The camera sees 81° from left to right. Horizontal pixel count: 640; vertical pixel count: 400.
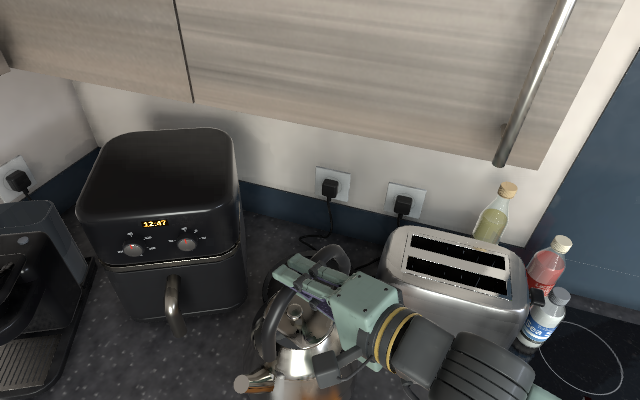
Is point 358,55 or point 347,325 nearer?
point 358,55

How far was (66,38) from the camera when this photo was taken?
45.7 centimetres

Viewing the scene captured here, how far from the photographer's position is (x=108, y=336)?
747 millimetres

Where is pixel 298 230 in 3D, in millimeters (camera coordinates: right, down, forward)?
(-56, 80, 987)

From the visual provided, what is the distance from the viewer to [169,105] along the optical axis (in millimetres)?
897

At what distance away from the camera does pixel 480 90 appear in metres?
0.34

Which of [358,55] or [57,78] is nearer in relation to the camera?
[358,55]

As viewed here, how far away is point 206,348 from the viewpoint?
0.73 meters

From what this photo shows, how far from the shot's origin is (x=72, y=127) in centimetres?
97.9

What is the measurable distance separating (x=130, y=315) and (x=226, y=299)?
0.19 metres

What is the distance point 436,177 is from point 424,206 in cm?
8.4

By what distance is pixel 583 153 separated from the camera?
664mm

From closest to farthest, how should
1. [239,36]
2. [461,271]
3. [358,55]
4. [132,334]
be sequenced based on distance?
1. [358,55]
2. [239,36]
3. [461,271]
4. [132,334]

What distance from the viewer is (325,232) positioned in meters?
0.99

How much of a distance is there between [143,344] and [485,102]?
0.73m

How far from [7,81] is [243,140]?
50.4 cm

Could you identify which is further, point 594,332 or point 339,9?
point 594,332

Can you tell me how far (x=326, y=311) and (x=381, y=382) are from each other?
1.075 ft

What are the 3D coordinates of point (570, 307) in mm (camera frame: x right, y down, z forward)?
(551, 237, 831)

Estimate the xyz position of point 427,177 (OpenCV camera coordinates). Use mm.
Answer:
(228, -48, 800)

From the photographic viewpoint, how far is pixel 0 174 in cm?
82.7

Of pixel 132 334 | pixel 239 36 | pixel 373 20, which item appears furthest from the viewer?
pixel 132 334

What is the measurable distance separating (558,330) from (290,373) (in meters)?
0.60
